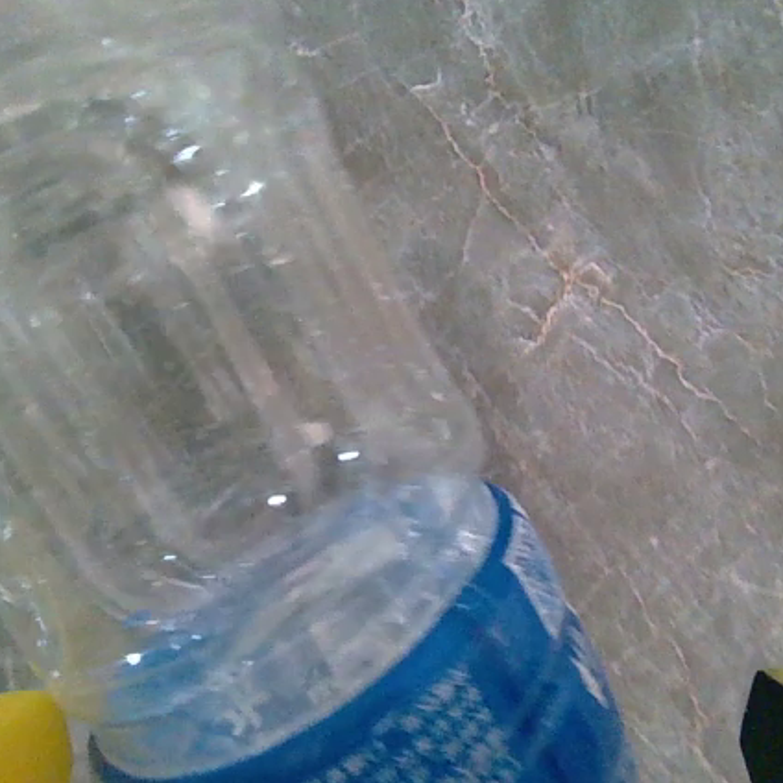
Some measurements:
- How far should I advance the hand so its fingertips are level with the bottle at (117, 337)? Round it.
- 4 cm ahead.
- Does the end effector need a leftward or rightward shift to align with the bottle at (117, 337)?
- Hmm, left.
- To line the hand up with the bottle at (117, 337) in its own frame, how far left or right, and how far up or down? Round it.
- Move the gripper 5 cm to the left and 4 cm up.
